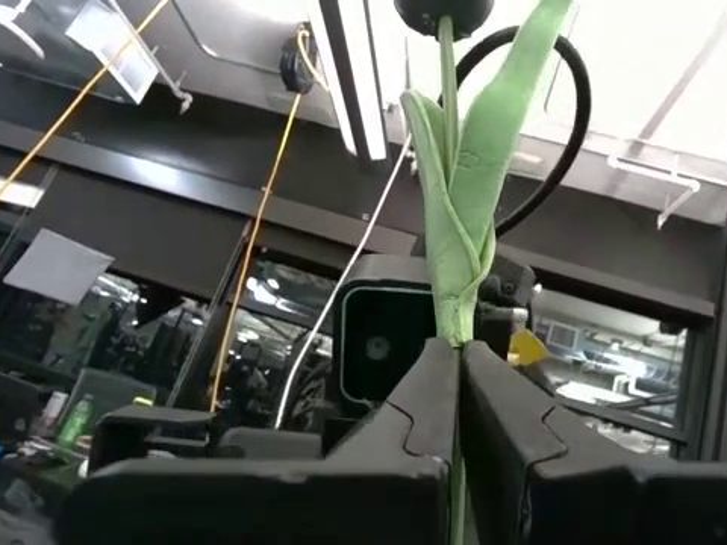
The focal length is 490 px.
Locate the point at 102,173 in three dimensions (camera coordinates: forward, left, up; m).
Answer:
(3.464, 1.734, 0.664)

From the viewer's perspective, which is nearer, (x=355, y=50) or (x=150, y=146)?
(x=355, y=50)

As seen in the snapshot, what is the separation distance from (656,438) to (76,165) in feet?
13.66

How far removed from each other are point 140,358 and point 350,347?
351.1cm

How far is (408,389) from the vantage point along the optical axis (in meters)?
0.08

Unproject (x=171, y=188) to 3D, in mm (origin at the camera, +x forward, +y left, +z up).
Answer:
(3349, 1241, 550)

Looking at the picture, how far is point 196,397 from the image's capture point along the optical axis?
3.20 m

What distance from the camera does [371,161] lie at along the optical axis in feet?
7.62

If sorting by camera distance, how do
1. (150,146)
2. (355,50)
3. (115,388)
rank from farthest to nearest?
(150,146) → (115,388) → (355,50)

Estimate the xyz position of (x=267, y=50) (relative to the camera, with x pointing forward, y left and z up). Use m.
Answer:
(2.961, 0.558, 1.308)

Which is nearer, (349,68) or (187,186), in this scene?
(349,68)

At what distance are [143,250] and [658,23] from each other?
3.11 meters

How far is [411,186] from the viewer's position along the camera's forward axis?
3152 millimetres

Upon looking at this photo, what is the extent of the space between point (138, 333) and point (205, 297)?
1.858 ft

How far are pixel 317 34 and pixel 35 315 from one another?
113.23 inches

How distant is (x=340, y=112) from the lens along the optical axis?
2036 mm

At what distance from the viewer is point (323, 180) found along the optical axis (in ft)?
10.64

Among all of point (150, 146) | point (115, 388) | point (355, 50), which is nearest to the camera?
point (355, 50)

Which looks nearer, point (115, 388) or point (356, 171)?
point (115, 388)

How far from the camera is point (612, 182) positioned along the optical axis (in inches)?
110.97

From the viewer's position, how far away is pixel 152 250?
3295 millimetres

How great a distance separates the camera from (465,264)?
11.4 cm

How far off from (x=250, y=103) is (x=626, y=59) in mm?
2402
